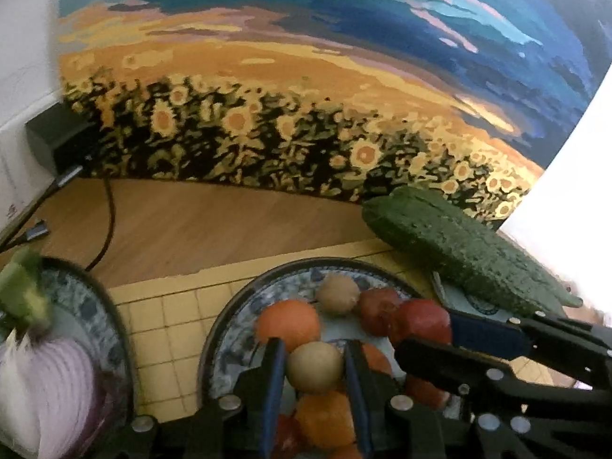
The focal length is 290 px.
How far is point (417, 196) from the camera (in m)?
0.223
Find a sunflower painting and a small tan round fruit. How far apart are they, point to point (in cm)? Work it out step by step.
Sunflower painting: at (324, 93), depth ≈ 18.4 cm
Small tan round fruit: at (315, 366), depth ≈ 10.8 cm
Difference across the image ≈ 16.9 cm
Depth difference = 18.4 − 10.8 = 7.6 cm
Total distance = √(difference across the image² + depth difference²) = √(16.9² + 7.6²) = 18.5 cm
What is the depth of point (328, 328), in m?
0.183
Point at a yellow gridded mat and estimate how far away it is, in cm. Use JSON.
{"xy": [168, 329], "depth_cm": 16.0}
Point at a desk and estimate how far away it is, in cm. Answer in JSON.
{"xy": [210, 225], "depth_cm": 21.8}
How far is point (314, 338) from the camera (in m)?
0.150
